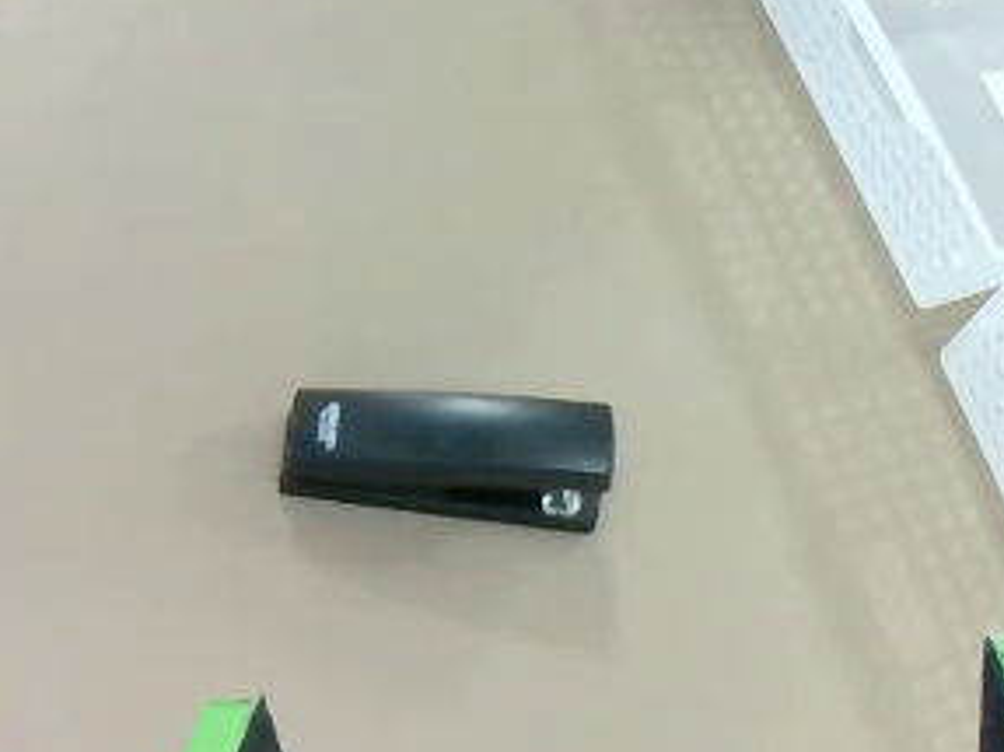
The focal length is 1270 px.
Could you estimate how far the stapler is from the camera, in inches? Reply in plain English.
Answer: Estimated at 16.8 inches.
Estimate the physical length of the stapler from the picture. In inches, please. Reply in plain English.
Answer: 4.4 inches, roughly.
